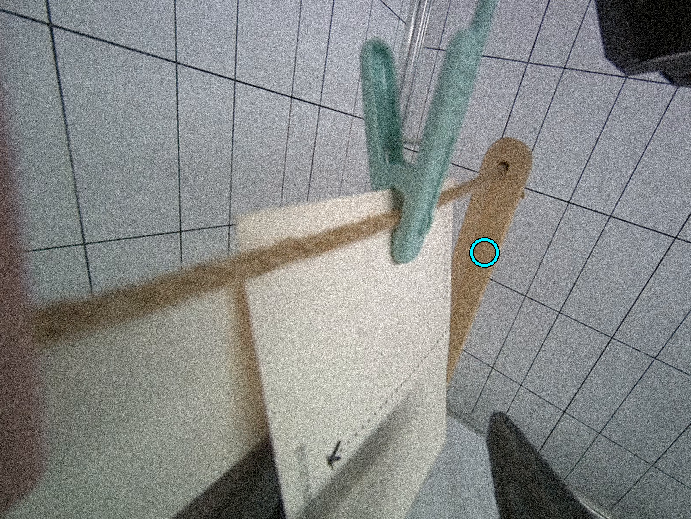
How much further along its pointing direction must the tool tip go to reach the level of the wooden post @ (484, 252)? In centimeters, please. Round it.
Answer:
11
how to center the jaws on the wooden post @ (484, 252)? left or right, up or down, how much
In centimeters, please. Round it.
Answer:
right: 6, up: 0
